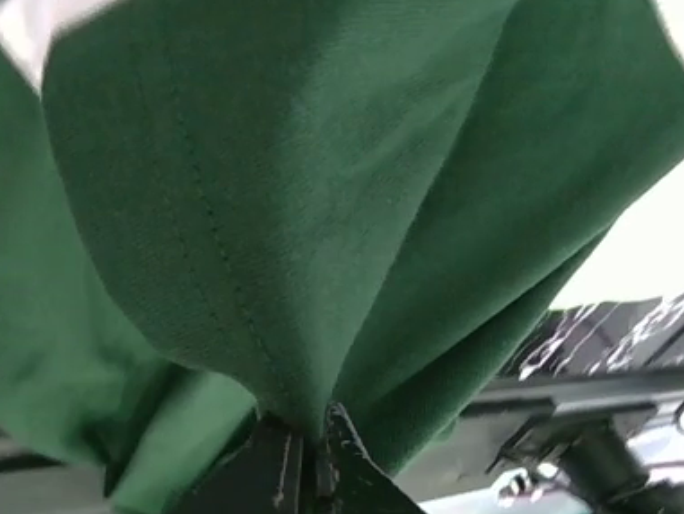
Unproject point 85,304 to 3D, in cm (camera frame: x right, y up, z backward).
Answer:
(-9.7, -1.8, -26.0)

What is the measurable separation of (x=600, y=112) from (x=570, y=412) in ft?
1.273

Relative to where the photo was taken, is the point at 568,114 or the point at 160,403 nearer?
the point at 568,114

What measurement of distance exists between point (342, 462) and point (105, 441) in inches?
10.28

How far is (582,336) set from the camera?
0.517 meters

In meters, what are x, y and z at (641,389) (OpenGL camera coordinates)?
(0.274, -0.121, -0.638)

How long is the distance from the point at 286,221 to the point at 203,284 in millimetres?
17

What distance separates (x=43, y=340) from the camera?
262 millimetres

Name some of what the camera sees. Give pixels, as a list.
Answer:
- dark green sleeve (338, 178)

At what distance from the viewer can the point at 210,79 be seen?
10.6cm

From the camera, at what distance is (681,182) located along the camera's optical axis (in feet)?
1.369

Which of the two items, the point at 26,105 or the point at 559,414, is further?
the point at 559,414

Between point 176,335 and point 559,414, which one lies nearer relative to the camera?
point 176,335

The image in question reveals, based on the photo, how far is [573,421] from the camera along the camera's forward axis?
0.606m

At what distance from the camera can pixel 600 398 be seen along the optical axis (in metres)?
0.608

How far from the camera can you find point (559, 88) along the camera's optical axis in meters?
0.259

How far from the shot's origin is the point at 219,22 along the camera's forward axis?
10.7cm
